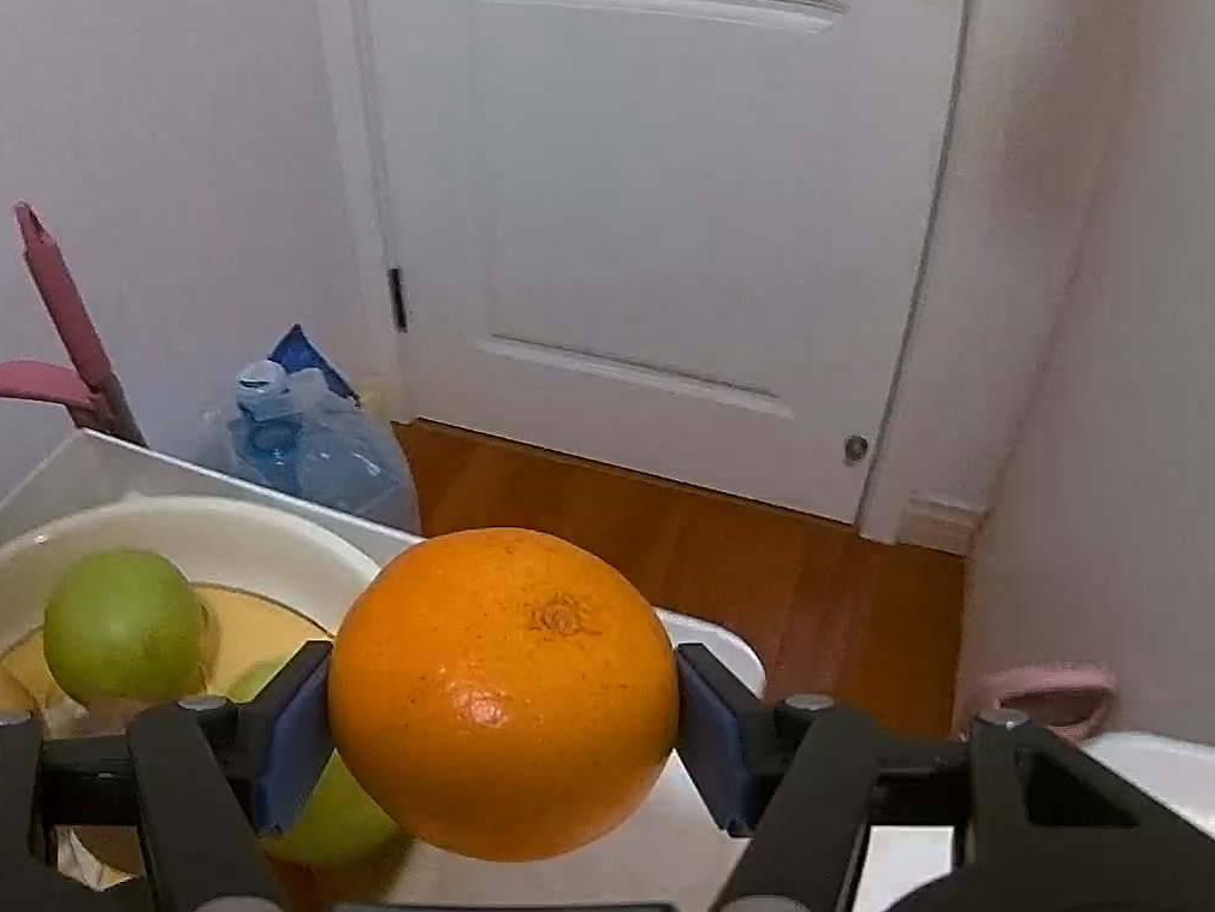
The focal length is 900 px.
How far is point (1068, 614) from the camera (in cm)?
72.2
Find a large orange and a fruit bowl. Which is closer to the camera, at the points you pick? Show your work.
Large orange: at (502, 698), depth ≈ 11.0 cm
Fruit bowl: at (242, 546), depth ≈ 30.5 cm
Depths: 11.0 < 30.5
Closer: large orange
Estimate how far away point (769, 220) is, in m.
1.077
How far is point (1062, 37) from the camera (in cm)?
76.3
